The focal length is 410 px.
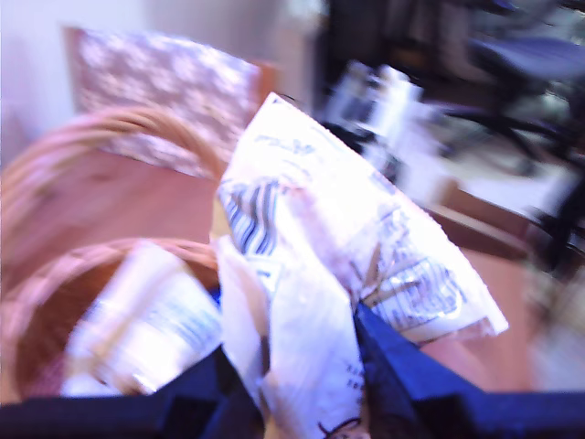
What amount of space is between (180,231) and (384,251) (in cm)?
43.0

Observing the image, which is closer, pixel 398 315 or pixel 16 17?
pixel 398 315

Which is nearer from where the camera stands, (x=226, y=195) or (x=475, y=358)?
(x=226, y=195)

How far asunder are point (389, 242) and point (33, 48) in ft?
2.07

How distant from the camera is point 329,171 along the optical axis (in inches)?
5.77

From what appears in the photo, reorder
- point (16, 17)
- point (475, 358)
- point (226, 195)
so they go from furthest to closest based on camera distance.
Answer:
1. point (16, 17)
2. point (475, 358)
3. point (226, 195)

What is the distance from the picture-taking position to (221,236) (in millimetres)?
122

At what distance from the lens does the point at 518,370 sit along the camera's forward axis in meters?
0.38

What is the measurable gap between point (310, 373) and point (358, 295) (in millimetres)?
34

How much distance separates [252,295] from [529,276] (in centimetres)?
47.3

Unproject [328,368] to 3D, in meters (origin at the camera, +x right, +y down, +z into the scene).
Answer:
(0.008, 0.036, 0.105)

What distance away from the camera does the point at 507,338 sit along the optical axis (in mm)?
410

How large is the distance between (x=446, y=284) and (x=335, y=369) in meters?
0.06

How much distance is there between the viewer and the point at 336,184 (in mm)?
144

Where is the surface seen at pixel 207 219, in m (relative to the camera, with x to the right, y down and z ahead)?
(-0.122, -0.007, 0.553)

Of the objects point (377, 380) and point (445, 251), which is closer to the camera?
point (377, 380)

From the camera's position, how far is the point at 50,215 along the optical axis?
1.791 ft

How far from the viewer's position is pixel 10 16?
52.7cm

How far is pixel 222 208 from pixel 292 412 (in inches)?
2.39

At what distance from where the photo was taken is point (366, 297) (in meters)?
0.14

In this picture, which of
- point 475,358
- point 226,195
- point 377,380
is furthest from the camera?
point 475,358

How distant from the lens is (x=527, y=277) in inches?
19.00

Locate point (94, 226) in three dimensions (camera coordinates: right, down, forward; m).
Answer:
(-0.263, 0.002, 0.536)
